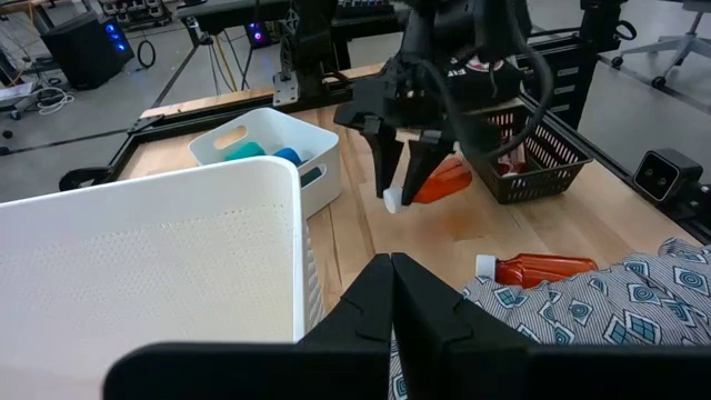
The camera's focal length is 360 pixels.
[request] Looking at this frame, should the TCP go left to align with the red bottle at pixel <444, 180>?
[reply] No
[request] For this image, determine the depth of the red bottle at pixel <444, 180>.
[reply] Approx. 430 mm
